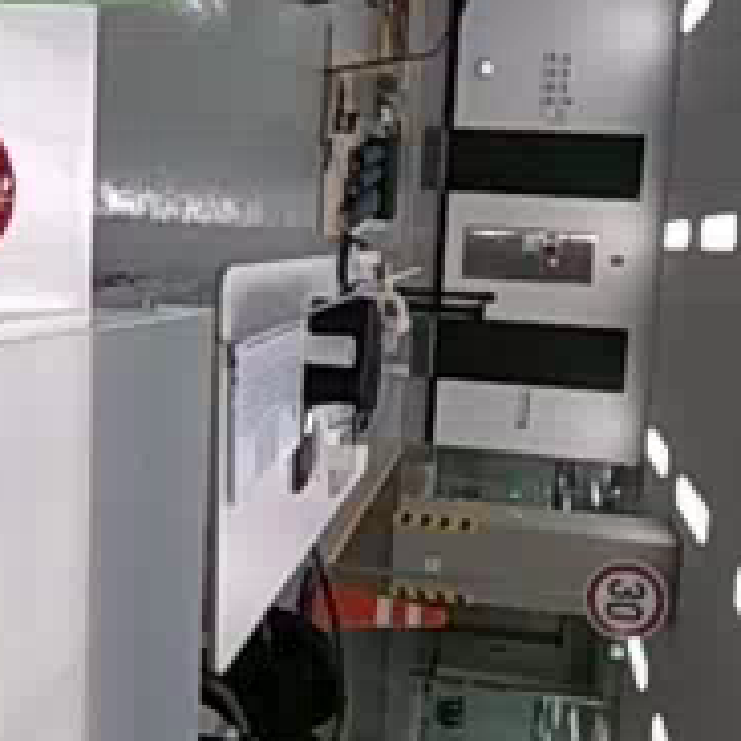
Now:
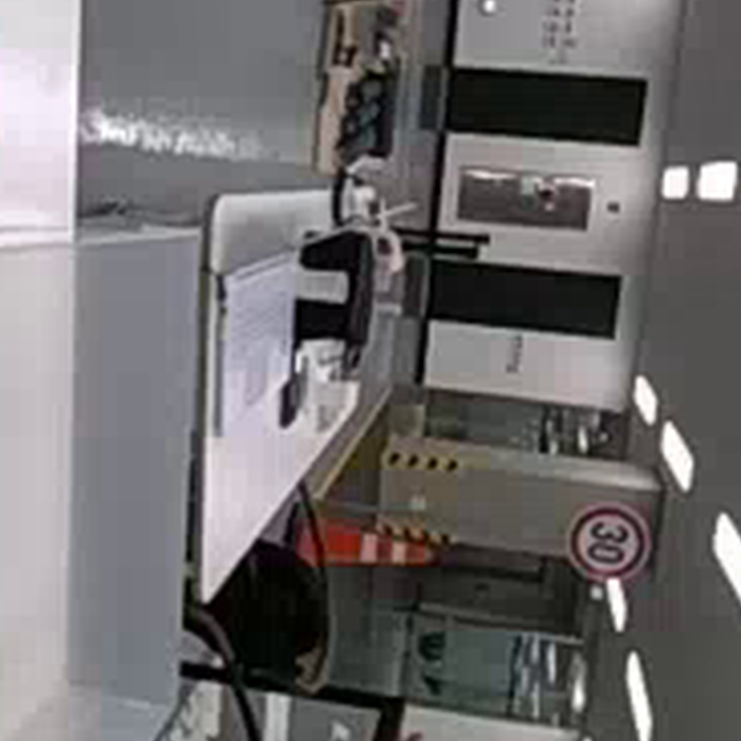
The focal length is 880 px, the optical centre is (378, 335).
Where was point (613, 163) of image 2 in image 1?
[614, 218]
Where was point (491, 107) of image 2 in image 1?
[492, 166]
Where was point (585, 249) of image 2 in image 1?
[590, 303]
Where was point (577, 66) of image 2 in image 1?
[575, 124]
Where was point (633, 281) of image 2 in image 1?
[640, 333]
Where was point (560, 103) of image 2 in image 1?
[560, 160]
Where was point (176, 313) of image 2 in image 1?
[189, 389]
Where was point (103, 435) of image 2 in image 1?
[120, 509]
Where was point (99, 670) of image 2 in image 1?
out of view
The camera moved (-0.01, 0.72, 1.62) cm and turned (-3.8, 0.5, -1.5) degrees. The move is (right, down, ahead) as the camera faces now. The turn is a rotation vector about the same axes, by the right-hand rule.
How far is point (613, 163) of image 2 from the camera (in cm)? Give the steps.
Same point in image 1: (614, 218)
Lens distortion: small
Without the rotation = (614, 218) rotated by (3.8, -0.5, 1.5) degrees = (612, 165)
Shift in y = 165 − 163 = 2 px, too small to triangulate
Depth by eye ≈ 746.6 cm
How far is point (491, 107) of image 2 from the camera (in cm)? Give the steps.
Same point in image 1: (492, 166)
Lens distortion: small
Without the rotation = (492, 166) rotated by (3.8, -0.5, 1.5) degrees = (491, 108)
Shift in y = 108 − 107 = 1 px, too small to triangulate
Depth by eye ≈ 709.4 cm
